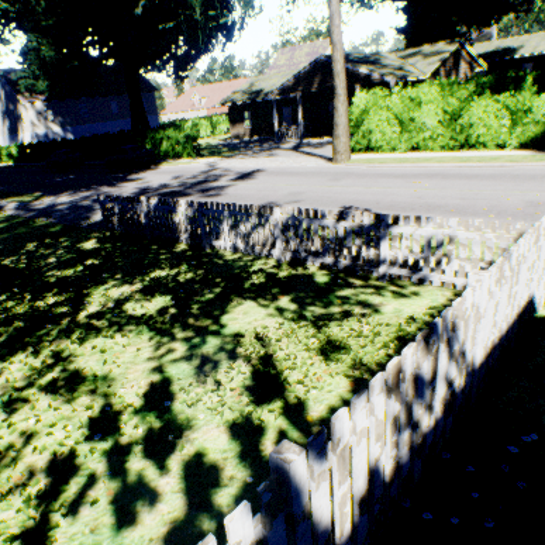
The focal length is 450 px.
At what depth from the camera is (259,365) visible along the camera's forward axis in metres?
6.42

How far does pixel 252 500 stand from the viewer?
4.17 metres

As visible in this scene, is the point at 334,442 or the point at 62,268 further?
the point at 62,268

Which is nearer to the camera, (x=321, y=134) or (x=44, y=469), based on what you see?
(x=44, y=469)

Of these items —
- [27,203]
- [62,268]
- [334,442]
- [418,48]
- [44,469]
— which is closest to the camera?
[334,442]

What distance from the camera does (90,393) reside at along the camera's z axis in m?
6.01

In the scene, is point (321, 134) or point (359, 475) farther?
point (321, 134)

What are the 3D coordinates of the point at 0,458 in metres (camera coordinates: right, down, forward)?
(-3.19, 2.19, 4.87)

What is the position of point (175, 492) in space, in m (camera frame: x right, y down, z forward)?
(-0.97, 2.20, 4.30)

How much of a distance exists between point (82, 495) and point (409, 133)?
77.1ft

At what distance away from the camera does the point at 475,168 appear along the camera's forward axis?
1899 cm

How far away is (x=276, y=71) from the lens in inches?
3153

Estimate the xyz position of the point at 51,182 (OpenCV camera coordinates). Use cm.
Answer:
(-1593, -646, 3128)

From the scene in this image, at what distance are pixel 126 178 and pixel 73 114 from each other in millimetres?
38887

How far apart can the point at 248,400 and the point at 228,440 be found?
748 millimetres

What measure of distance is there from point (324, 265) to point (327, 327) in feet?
8.76

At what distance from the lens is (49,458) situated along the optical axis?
4832mm

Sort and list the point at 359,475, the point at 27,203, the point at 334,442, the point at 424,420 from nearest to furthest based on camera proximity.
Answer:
the point at 334,442 → the point at 359,475 → the point at 424,420 → the point at 27,203

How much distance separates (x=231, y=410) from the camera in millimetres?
5451

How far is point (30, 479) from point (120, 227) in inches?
426

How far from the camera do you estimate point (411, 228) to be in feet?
27.1

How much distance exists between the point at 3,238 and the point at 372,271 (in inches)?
537

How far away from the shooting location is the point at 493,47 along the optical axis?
62128 mm
